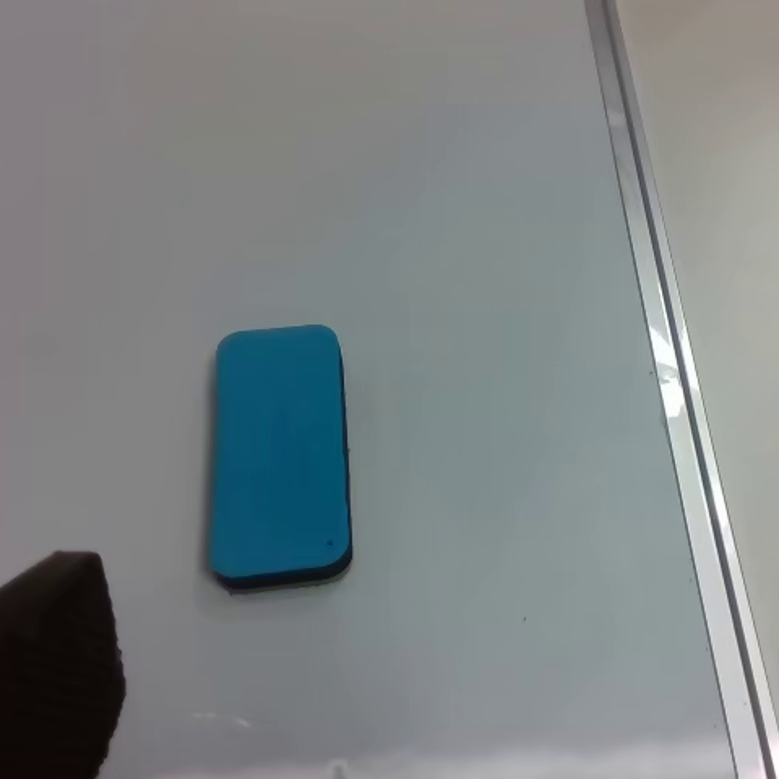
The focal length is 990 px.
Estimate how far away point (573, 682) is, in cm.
35.5
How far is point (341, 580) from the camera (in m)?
0.36
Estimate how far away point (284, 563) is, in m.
0.36
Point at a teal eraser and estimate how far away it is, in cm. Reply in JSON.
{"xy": [278, 456], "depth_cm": 38.2}
